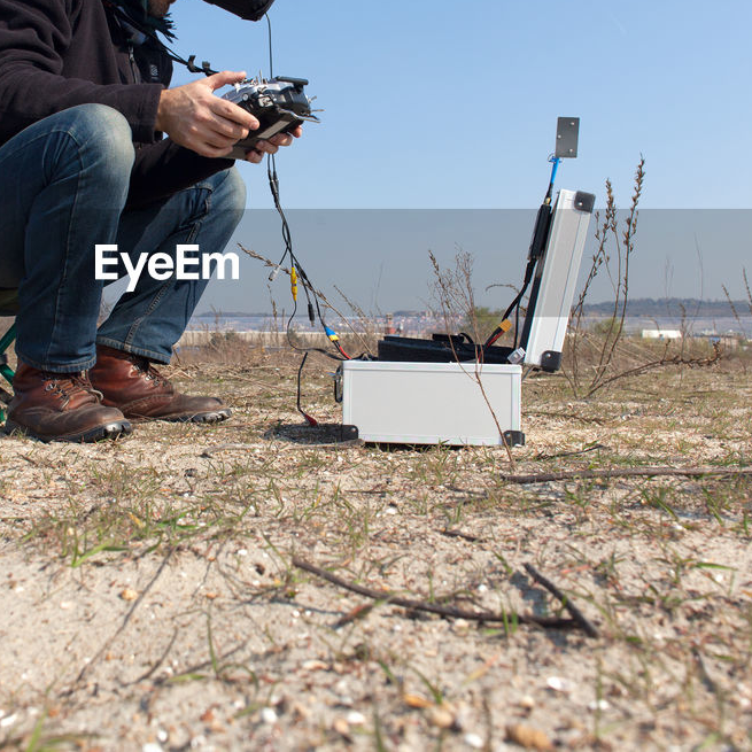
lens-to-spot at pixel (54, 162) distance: 1.69 m
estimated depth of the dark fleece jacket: 1.72 m
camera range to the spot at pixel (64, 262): 1.75 m
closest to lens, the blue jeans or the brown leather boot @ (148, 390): The blue jeans
